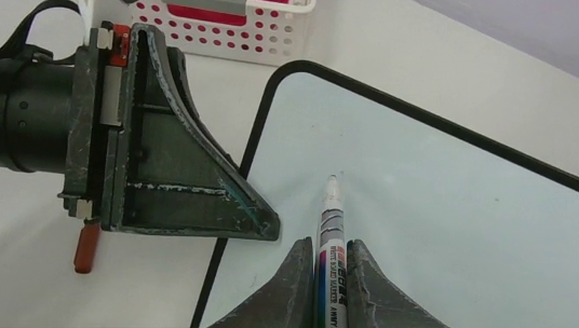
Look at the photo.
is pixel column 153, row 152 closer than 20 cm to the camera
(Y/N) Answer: N
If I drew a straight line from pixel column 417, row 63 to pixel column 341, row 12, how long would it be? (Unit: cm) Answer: 12 cm
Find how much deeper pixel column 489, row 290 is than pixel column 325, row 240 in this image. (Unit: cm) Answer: 6 cm
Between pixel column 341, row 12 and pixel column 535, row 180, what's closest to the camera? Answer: pixel column 535, row 180
